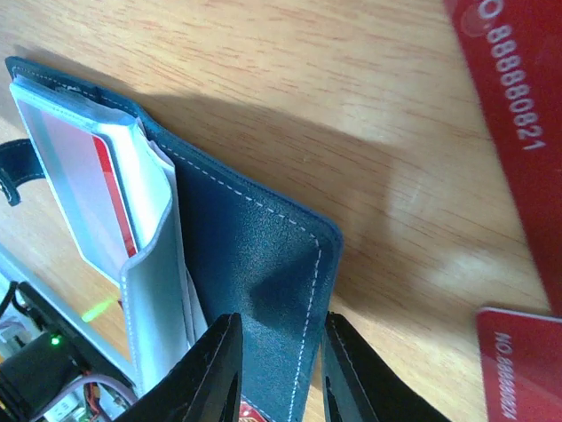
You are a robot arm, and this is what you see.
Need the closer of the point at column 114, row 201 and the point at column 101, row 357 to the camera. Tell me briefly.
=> The point at column 114, row 201, by the look of it.
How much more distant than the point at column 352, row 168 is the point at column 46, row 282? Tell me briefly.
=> My estimate is 27.6 cm.
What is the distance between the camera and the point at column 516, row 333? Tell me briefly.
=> 7.3 cm or so.
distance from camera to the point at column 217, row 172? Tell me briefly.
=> It's 9.0 cm away.
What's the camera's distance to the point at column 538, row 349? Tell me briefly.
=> Approximately 7.2 cm.
